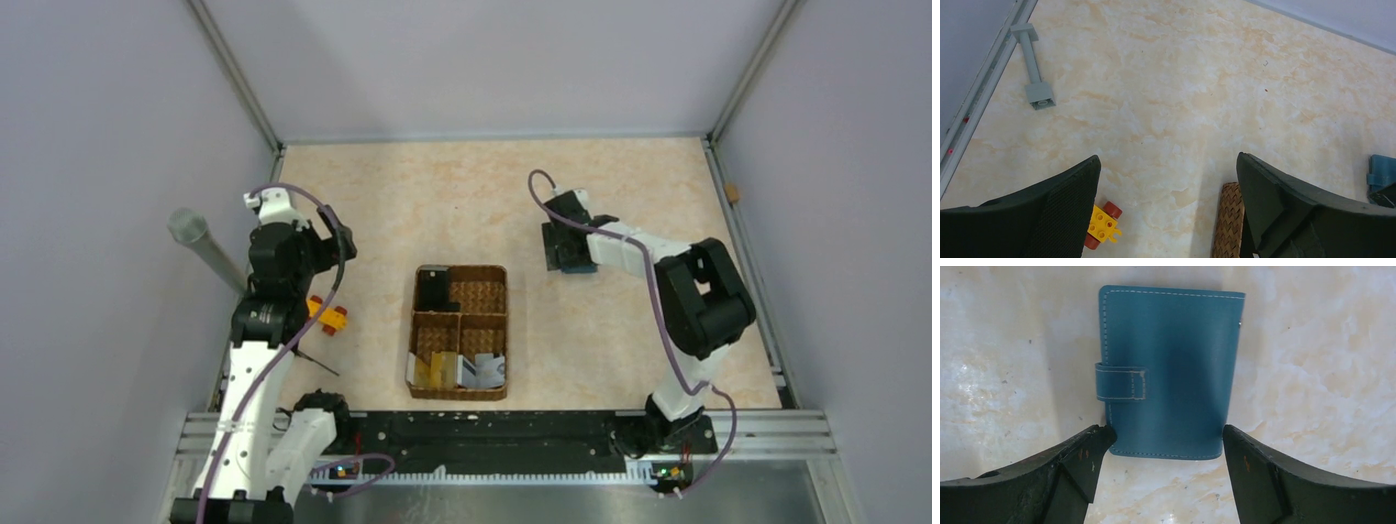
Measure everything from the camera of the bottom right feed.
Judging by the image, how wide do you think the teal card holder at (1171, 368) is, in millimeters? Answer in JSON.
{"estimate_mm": 81}
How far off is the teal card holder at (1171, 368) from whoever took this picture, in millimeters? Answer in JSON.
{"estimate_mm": 132}
